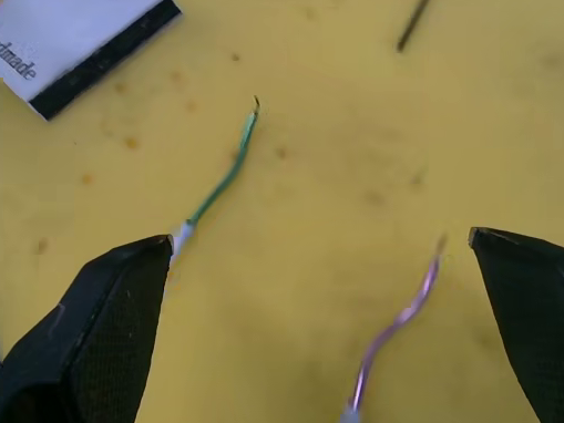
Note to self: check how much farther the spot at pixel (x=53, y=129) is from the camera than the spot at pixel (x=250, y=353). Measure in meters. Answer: ~0.041 metres
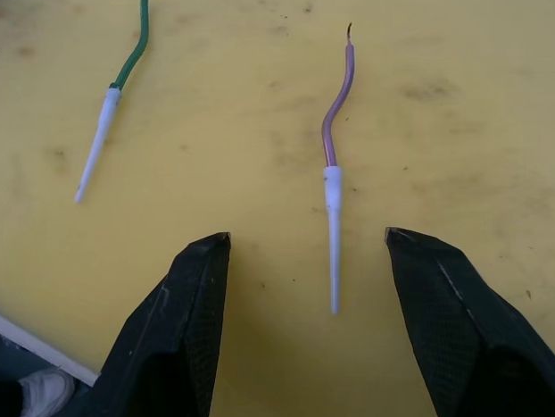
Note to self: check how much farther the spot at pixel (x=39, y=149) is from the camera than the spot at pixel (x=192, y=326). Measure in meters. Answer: ~0.055 metres
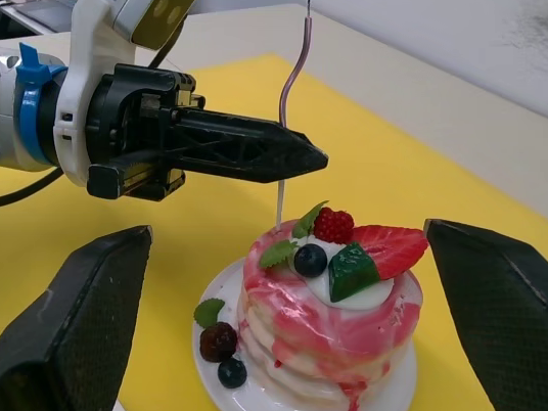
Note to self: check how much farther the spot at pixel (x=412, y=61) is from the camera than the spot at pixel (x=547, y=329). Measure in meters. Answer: ~0.599 metres
